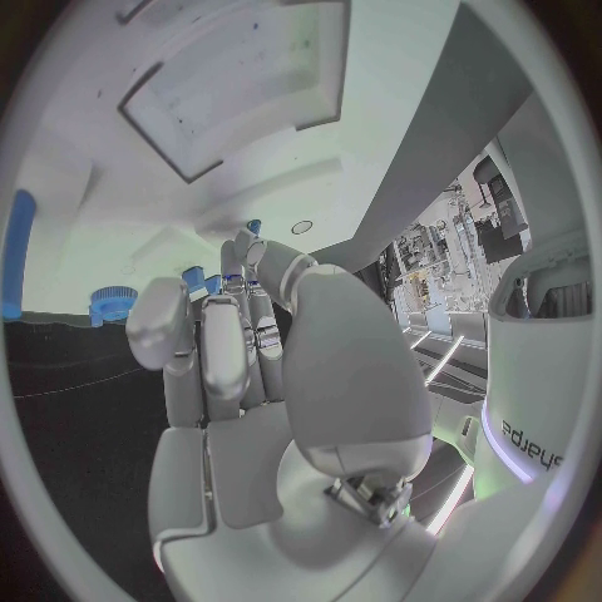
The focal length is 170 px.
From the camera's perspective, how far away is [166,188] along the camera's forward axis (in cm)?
7.1

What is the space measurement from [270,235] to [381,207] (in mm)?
142

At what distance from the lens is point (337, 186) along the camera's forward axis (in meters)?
0.12

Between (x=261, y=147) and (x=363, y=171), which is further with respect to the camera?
(x=363, y=171)

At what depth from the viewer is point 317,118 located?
5.0 centimetres

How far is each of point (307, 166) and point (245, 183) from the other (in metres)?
0.04

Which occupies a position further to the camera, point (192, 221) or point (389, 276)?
point (389, 276)

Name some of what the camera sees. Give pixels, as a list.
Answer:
- blue gear (114, 301)
- board (124, 227)

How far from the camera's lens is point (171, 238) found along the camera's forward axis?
0.356ft

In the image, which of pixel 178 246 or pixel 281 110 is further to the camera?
pixel 178 246

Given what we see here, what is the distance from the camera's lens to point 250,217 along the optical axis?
12.4cm

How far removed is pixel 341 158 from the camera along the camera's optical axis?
0.10m

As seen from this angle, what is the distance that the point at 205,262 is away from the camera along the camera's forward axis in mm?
159

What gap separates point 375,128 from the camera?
0.08 m

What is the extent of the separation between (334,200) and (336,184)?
2.0 centimetres

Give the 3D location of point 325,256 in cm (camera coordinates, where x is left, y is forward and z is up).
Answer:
(-5.7, 31.2, 6.6)

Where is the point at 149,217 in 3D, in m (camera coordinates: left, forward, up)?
(0.093, 0.081, 0.043)

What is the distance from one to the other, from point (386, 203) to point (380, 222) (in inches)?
2.34
